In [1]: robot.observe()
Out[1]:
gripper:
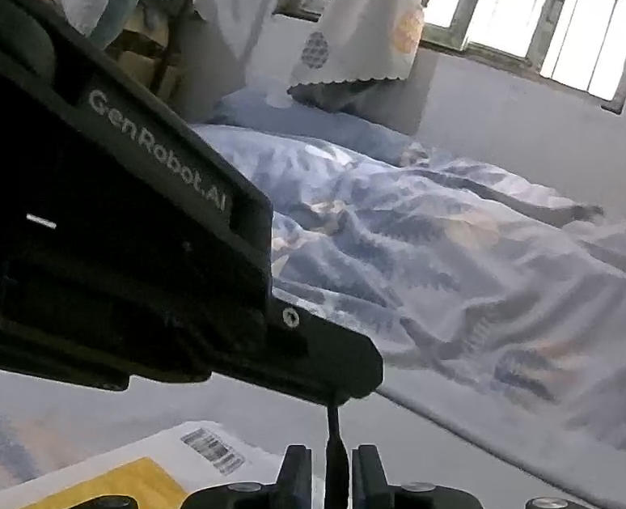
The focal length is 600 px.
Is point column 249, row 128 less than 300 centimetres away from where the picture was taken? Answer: Yes.
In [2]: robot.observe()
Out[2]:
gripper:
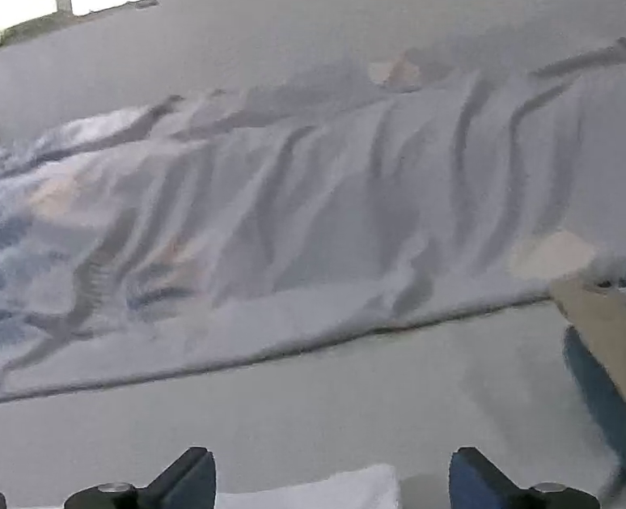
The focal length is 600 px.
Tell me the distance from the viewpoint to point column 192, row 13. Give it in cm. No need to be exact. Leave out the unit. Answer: 125
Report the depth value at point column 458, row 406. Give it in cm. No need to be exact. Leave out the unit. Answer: 41
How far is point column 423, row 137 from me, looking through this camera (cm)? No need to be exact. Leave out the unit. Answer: 81
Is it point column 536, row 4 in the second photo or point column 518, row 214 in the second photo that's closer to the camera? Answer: point column 518, row 214 in the second photo
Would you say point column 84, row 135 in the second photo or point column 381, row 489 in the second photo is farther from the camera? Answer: point column 84, row 135 in the second photo
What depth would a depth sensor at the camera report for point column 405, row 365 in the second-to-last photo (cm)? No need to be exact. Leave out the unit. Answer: 65
